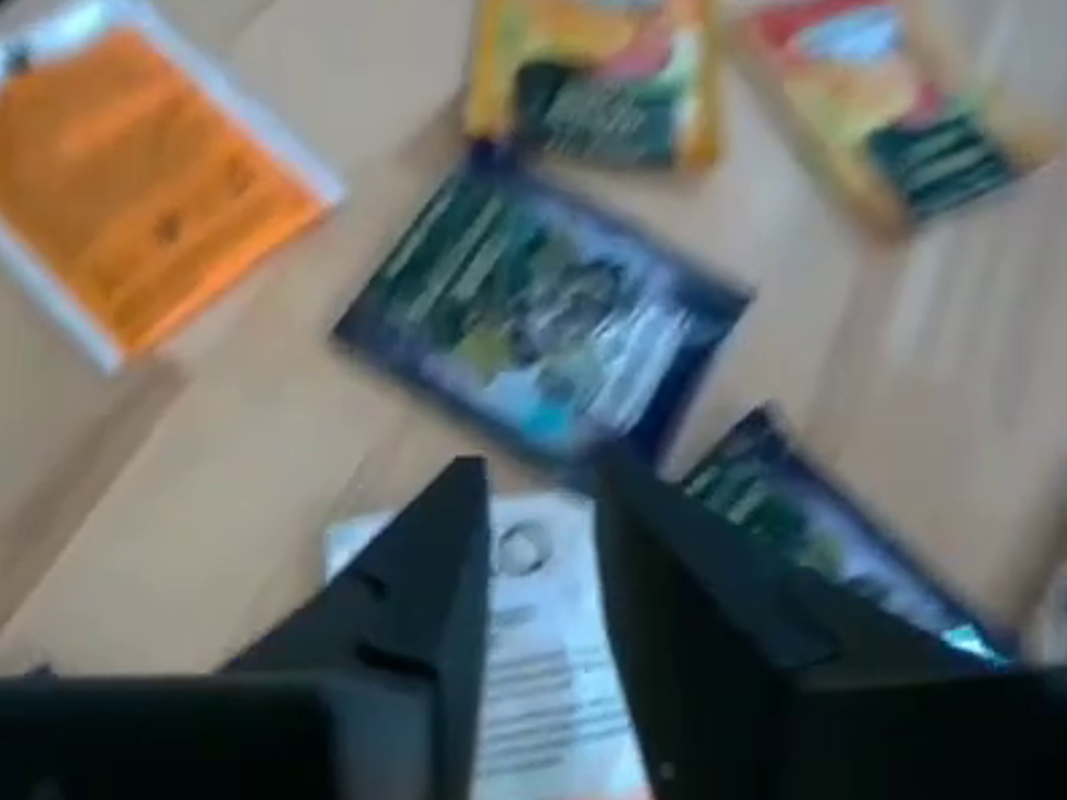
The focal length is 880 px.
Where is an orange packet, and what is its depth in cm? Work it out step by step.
Location: (122, 176)
Edges: (0, 251), (203, 58)
Span in the image = √((203 - 0)² + (251 - 58)²) = 280 px
Real span ≈ 6.6 cm
Depth = focal length · real span / span in the image = 880 · 6.6 / 280 = 20.7 cm
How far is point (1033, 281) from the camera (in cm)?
22.6
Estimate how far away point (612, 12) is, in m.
0.24
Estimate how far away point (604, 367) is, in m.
0.19
